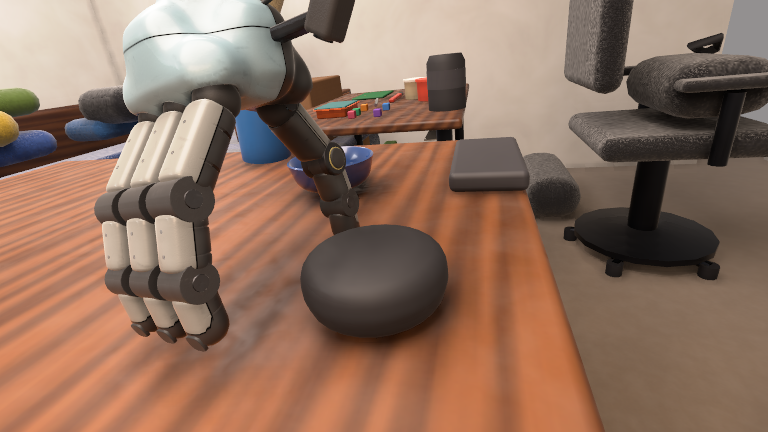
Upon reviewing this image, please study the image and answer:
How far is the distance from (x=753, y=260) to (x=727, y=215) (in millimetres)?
455

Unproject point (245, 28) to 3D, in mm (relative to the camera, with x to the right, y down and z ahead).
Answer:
(-77, -105, 210)

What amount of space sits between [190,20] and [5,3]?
3.541 metres

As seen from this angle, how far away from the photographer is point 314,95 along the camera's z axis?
172.9 centimetres

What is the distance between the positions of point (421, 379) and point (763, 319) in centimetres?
157.1

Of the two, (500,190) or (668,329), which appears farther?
(668,329)

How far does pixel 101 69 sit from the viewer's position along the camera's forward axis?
3108 millimetres

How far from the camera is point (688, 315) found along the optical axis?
1.247 metres

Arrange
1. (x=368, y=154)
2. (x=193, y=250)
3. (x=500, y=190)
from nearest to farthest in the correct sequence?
(x=193, y=250)
(x=500, y=190)
(x=368, y=154)

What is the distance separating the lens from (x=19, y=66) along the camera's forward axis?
255.2cm

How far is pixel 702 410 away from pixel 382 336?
1152 millimetres

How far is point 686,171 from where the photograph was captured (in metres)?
2.428

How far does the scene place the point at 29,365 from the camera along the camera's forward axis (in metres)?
0.241

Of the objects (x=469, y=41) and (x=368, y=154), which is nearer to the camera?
(x=368, y=154)

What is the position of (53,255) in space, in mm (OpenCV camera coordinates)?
(-351, 42, 399)

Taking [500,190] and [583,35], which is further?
[583,35]

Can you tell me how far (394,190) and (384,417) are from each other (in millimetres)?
322

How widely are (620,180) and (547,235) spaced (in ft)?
3.154

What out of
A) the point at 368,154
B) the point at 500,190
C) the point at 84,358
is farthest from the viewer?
the point at 368,154

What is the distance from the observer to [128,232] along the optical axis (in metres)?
0.201

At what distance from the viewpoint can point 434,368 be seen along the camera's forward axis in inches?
8.04

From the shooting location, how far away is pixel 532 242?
318 millimetres

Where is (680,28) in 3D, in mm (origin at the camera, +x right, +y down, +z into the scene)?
(1786, -1130, 2263)
